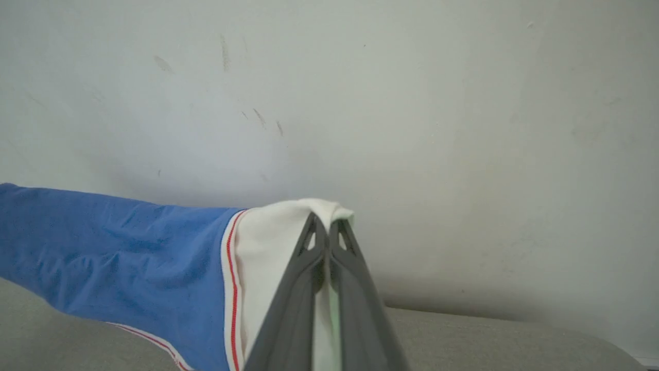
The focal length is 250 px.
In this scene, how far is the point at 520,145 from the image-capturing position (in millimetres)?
209

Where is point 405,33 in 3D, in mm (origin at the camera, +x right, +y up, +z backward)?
(54, 103, -171)

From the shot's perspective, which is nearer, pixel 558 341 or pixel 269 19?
pixel 269 19

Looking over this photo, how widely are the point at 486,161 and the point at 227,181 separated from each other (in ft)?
0.90

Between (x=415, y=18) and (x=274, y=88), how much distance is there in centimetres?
11.8

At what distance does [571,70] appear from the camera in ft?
0.54

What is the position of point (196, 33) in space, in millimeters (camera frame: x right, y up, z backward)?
(-101, 117, -194)

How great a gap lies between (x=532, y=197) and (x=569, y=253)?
0.373 feet

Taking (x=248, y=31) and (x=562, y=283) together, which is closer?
(x=248, y=31)

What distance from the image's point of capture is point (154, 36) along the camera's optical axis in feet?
0.66

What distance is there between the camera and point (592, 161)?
8.07 inches

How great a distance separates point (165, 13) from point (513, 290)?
505mm

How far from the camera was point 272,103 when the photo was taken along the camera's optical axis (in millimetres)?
224

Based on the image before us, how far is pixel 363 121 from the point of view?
0.722 feet

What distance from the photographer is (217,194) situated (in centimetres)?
32.2

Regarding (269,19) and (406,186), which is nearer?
(269,19)

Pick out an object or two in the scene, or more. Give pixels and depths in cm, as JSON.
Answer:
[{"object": "pale wall", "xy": [412, 103], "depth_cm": 20.3}]

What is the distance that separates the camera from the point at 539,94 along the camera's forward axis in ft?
0.59
